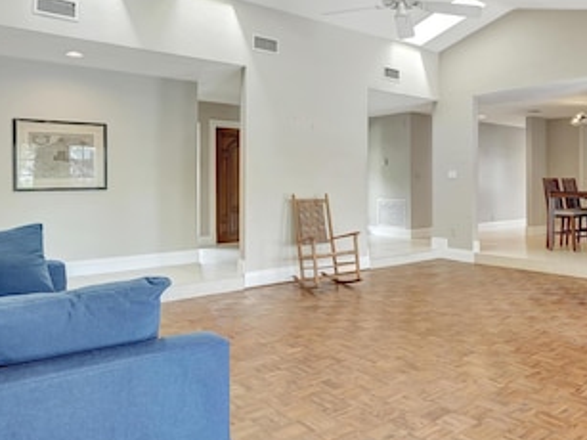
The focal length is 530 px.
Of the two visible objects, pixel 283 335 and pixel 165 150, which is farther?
pixel 165 150

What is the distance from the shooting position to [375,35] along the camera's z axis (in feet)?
21.2

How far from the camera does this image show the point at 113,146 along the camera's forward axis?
255 inches

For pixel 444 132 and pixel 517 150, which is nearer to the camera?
pixel 444 132

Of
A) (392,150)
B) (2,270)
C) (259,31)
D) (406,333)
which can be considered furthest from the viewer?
(392,150)

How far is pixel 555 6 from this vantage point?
5.28 metres

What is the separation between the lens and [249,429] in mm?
2664

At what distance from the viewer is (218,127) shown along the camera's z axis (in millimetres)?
7826

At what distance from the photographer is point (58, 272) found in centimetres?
350

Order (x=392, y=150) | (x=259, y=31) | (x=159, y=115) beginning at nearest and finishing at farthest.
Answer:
(x=259, y=31) → (x=159, y=115) → (x=392, y=150)

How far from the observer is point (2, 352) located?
1538mm

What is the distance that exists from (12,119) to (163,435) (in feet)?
17.1

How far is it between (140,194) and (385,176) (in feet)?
14.1

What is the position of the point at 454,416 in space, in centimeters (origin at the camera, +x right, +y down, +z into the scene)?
(80, 95, 257)

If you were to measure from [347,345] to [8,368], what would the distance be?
256 centimetres

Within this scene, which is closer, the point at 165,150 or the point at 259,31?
the point at 259,31

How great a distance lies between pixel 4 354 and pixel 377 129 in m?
8.45

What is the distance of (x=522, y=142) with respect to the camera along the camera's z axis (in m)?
10.1

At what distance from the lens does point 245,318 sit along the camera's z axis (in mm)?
4710

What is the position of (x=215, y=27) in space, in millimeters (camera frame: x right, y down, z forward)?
(-734, -1926, 5414)

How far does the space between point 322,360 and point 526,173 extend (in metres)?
7.87

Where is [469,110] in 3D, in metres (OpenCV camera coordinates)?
(2.41, -1.50, 6.85)

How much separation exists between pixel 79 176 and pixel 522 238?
6422 millimetres
